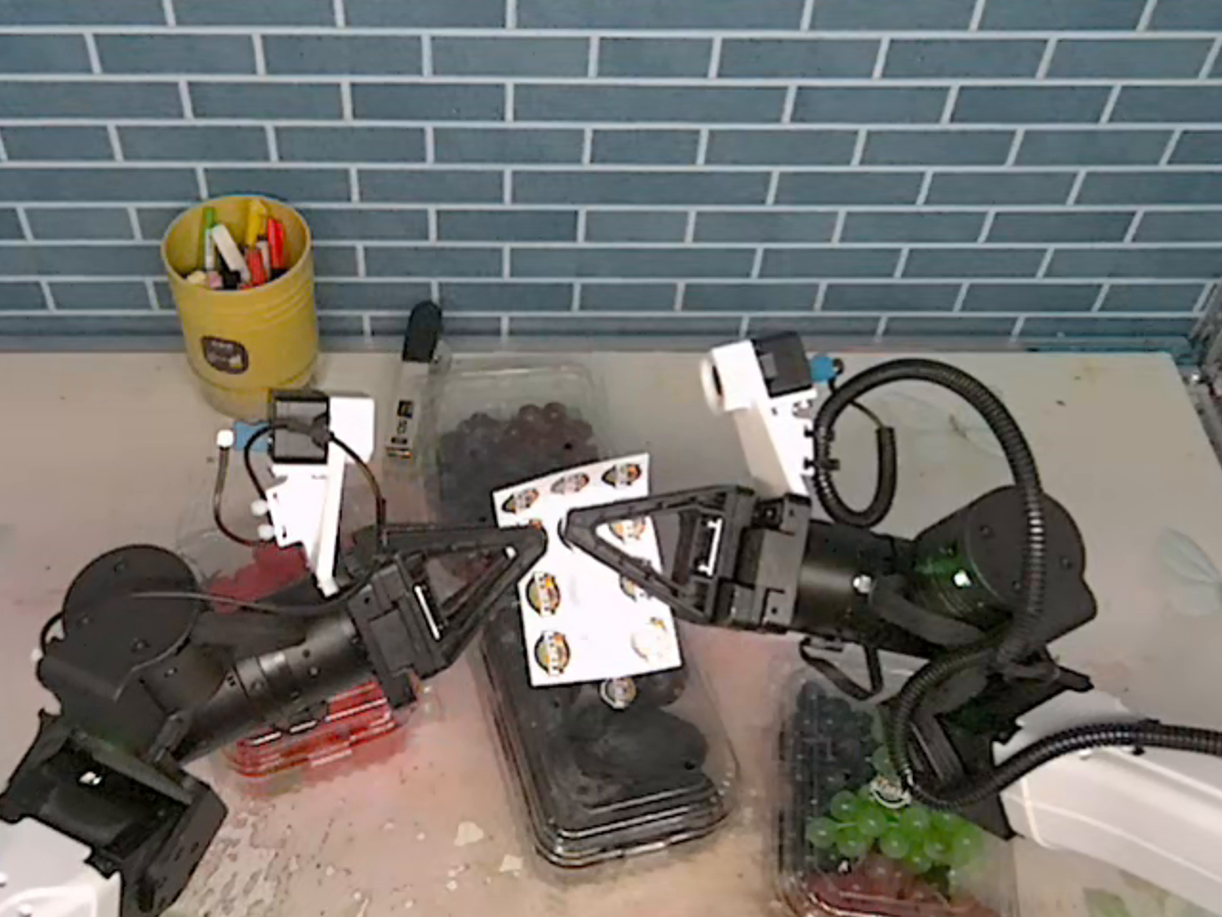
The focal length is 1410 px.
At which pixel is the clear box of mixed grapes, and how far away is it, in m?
(860, 866), 0.877 m
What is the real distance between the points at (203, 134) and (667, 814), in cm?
62.8
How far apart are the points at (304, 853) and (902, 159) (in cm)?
70.1
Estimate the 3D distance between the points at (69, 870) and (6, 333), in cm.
81.2
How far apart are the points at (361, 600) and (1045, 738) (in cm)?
30.7
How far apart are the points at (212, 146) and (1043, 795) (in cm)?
79.0
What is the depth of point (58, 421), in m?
1.19
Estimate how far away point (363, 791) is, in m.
0.97
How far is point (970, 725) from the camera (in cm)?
64.8
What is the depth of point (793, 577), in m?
0.64
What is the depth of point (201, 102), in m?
1.08
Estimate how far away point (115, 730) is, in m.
0.58
